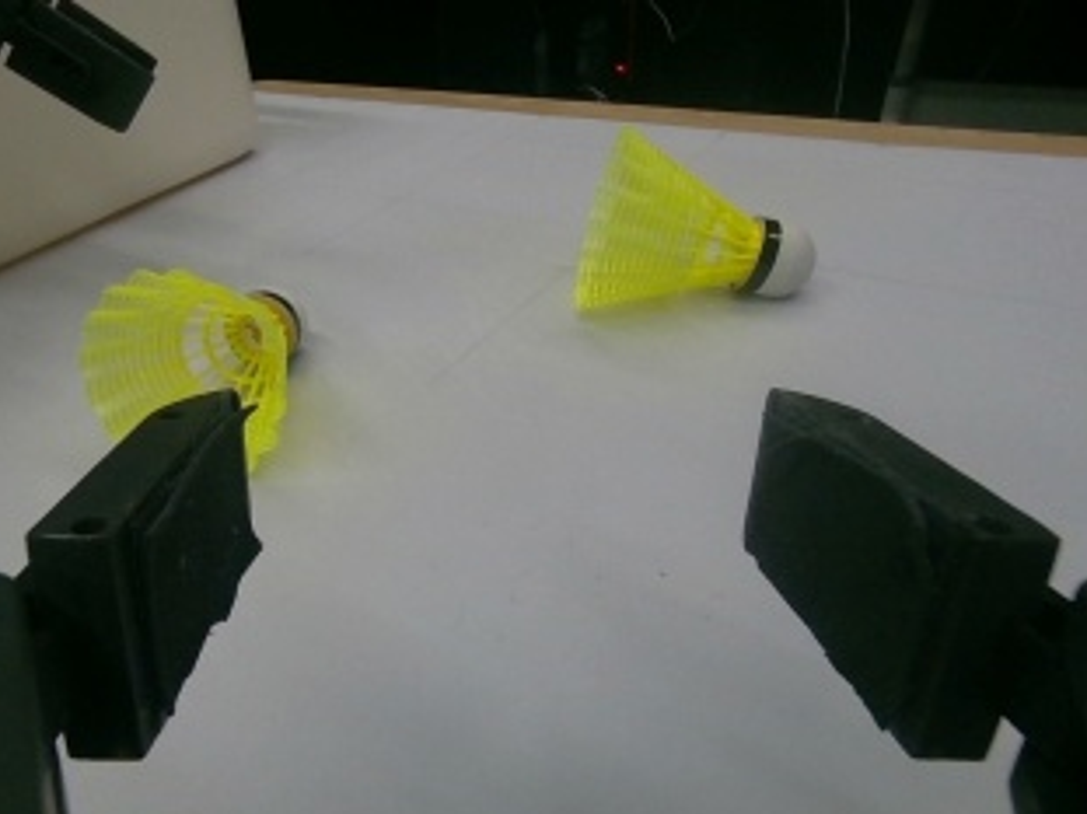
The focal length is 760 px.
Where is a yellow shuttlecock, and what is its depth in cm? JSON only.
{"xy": [672, 242], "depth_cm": 25.7}
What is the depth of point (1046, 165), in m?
0.34
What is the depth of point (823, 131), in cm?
41.7
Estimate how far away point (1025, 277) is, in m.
0.27
